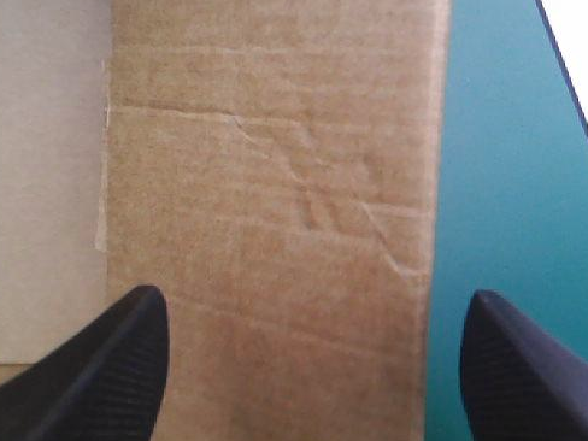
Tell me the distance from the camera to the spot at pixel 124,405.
Judging by eye, the spot at pixel 124,405 is 3.9 inches from the camera.
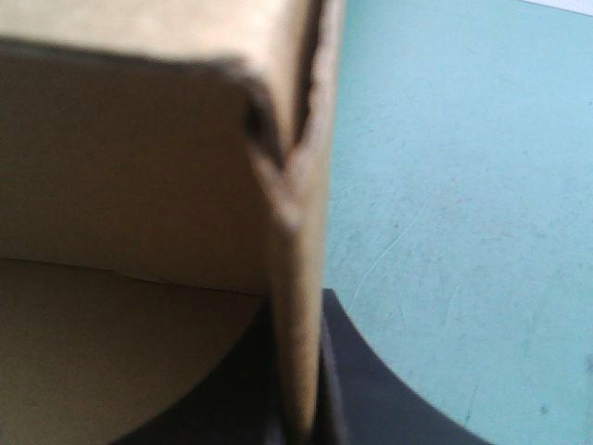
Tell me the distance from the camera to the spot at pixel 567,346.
Judging by eye, the spot at pixel 567,346 is 9.4 inches from the camera.
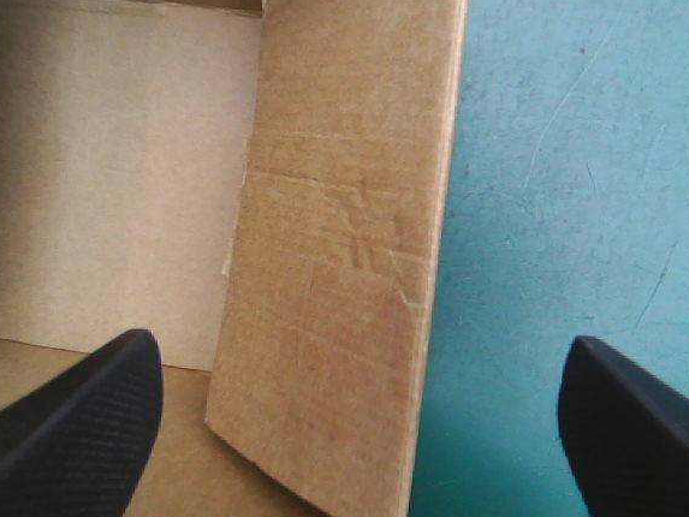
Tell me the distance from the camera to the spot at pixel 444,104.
Judging by eye, the spot at pixel 444,104 is 6.5 inches from the camera.
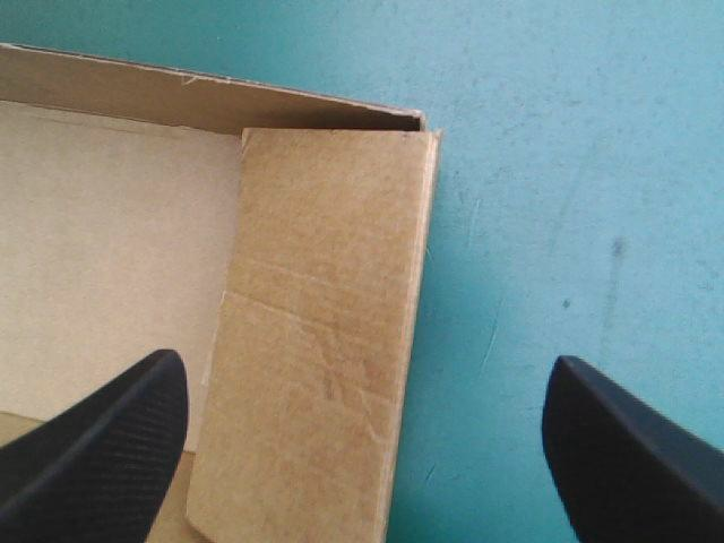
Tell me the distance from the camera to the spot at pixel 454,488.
Judging by eye, the spot at pixel 454,488 is 11.4 inches from the camera.
